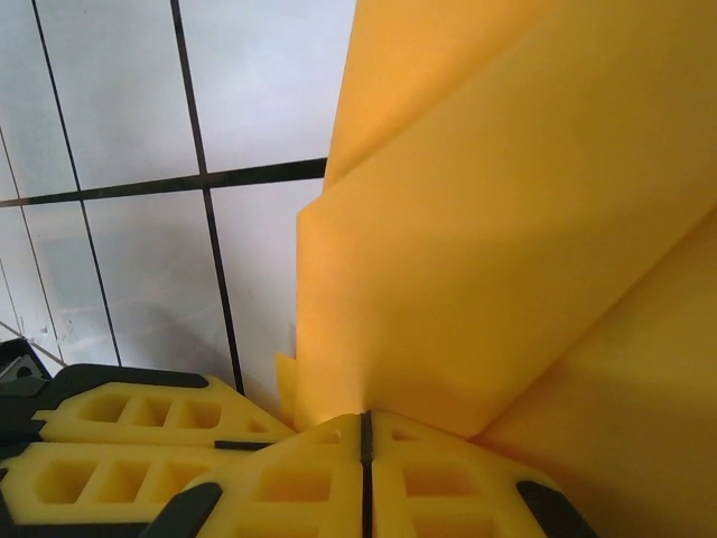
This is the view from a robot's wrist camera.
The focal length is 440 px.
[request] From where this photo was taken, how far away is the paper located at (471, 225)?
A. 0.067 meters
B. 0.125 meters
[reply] A.
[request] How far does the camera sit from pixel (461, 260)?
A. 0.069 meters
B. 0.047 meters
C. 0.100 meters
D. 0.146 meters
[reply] A.
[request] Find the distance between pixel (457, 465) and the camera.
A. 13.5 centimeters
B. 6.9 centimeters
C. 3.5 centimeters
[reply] B.
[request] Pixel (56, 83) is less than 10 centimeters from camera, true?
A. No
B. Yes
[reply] A.
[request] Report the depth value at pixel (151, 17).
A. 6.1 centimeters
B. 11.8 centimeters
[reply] B.
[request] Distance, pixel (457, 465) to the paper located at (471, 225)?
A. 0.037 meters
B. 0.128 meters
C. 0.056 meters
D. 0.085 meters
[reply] A.
